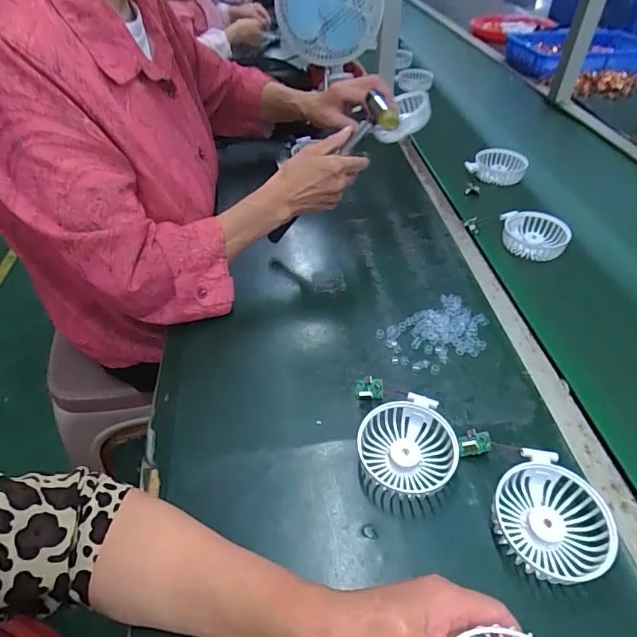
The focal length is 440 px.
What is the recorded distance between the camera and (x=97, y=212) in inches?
18.06

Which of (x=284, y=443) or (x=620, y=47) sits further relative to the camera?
(x=620, y=47)

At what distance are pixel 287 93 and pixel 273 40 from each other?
74.4 centimetres

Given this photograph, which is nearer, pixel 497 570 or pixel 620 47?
pixel 497 570

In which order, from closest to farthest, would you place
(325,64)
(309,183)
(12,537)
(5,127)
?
(12,537) → (5,127) → (309,183) → (325,64)

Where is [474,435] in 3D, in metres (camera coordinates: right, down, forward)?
(0.150, 0.112, 0.426)

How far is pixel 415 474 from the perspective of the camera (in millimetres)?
415

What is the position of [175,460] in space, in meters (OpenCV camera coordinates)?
(-0.141, 0.140, 0.439)

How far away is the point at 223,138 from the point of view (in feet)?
2.862

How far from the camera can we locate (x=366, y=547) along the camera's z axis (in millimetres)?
376

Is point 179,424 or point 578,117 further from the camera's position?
point 578,117

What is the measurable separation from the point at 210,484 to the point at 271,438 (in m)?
0.073

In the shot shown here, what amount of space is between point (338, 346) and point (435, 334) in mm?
116

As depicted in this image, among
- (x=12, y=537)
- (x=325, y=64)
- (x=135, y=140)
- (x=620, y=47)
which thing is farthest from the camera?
(x=620, y=47)

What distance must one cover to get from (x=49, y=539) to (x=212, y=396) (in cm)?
20.9

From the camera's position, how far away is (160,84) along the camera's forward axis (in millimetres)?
543

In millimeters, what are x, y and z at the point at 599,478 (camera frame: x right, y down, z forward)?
(260, 148, 411)

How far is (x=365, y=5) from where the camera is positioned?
821 millimetres

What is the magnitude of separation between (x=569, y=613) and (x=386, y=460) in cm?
17.7

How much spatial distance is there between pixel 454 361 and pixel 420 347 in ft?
0.137

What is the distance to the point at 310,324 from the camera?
56.3 cm

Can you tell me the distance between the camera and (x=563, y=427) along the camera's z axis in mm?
447

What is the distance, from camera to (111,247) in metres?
0.468
